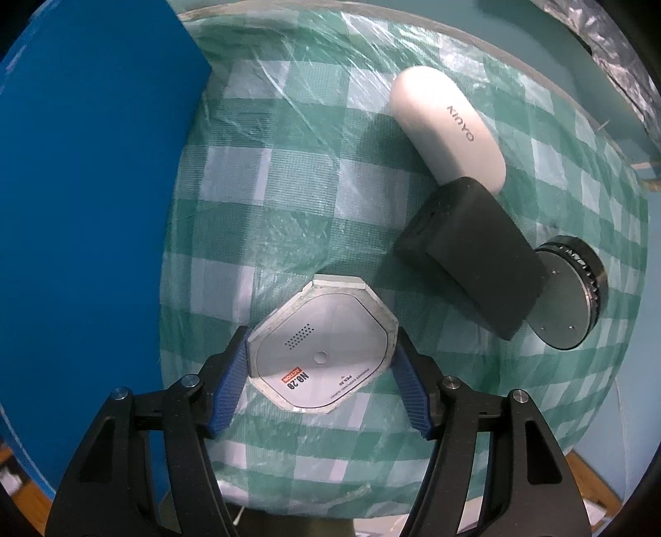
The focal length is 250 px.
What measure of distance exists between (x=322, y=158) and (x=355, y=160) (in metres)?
0.016

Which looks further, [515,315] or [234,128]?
[234,128]

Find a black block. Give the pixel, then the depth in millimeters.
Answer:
(471, 264), 81 millimeters

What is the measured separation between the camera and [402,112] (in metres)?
0.098

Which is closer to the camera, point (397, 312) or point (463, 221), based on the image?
point (463, 221)

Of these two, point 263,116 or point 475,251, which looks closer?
point 475,251

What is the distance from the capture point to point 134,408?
0.188 feet

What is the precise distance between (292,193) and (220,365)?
0.273 feet

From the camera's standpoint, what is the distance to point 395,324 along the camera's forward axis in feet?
0.338

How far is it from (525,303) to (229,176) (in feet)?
0.496

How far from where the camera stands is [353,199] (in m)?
0.119

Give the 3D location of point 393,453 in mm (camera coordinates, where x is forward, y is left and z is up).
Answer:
(135, -50, -127)

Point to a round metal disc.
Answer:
(570, 298)

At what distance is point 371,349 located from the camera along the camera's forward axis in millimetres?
103

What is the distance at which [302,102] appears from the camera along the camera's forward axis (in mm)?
113

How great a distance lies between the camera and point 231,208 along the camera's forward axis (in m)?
0.120

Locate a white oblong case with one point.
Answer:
(446, 127)

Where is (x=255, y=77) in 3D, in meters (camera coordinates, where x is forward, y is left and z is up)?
(0.111, 0.036, 0.107)

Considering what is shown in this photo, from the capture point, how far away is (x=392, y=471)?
5.39 inches

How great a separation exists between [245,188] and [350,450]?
0.170m
